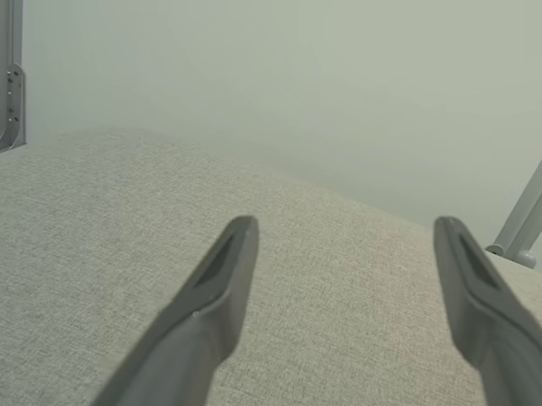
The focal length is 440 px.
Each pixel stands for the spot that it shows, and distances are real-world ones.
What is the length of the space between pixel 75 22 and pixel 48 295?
714 millimetres

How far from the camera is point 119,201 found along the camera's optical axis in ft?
1.229

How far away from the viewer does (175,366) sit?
7.1 centimetres

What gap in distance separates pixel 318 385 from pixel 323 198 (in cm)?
24.4

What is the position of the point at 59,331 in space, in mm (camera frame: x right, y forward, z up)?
(-115, 256, -71)

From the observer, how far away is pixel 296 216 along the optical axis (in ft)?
1.346

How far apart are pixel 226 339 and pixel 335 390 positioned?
0.194 meters

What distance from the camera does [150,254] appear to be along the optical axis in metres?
0.324

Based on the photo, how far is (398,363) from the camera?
0.909ft

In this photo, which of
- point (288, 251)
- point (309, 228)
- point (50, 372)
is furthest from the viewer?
point (309, 228)

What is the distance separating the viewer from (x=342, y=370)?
26.4 cm

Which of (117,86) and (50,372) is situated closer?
(50,372)

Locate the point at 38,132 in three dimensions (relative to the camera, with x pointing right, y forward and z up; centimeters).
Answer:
(-47.3, 96.4, 14.5)

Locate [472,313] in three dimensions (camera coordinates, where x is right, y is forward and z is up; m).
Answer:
(0.037, 0.077, -0.021)

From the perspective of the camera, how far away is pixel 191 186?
1.385 ft

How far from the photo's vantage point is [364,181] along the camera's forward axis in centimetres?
79.9

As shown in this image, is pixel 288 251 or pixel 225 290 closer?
pixel 225 290

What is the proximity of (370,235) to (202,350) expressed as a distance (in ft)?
1.165

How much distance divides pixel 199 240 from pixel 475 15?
56.4 centimetres

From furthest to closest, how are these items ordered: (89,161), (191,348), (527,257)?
(527,257), (89,161), (191,348)

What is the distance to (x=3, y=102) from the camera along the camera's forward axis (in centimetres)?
94.4

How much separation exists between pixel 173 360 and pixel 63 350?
20.6cm

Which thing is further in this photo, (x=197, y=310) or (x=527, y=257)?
(x=527, y=257)
